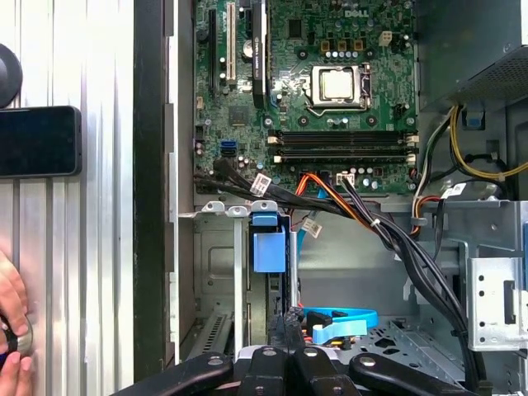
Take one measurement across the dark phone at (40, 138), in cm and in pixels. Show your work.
Physical span ≈ 7.9 cm
Edges: (40, 107), (41, 177)
Span in the image = √((41 - 40)² + (177 - 107)²) = 70 px
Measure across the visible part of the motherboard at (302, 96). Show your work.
Physical span ≈ 24.2 cm
Edges: (195, 96), (414, 96)
Span in the image = 414 - 195 = 219 px
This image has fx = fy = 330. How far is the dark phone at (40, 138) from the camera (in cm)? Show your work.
Distance from the camera = focal length · physical span / span in the image = 330 · 7.9 / 70 = 37.2 cm
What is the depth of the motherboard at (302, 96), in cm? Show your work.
Distance from the camera = focal length · physical span / span in the image = 330 · 24.2 / 219 = 36.5 cm
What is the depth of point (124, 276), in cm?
37.3
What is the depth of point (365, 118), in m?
0.359
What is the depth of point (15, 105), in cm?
37.7
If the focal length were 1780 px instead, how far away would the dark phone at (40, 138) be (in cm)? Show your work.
Distance from the camera = focal length · physical span / span in the image = 1780 · 7.9 / 70 = 200.9 cm
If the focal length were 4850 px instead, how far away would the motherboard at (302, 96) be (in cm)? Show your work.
Distance from the camera = focal length · physical span / span in the image = 4850 · 24.2 / 219 = 535.9 cm
